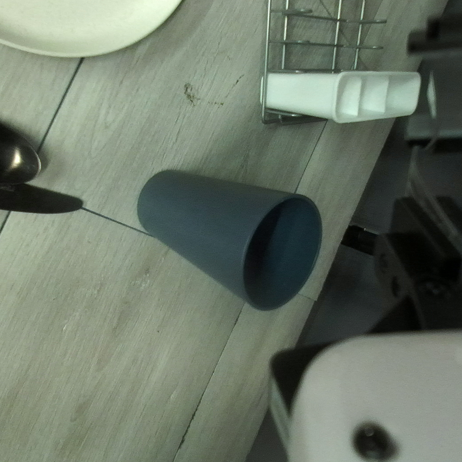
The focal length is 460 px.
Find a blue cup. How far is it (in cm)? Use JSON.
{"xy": [208, 222], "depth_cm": 32.2}
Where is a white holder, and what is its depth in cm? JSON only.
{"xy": [345, 96], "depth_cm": 41.0}
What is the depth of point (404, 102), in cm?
47.9
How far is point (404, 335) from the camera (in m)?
0.084
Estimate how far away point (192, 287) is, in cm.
48.9
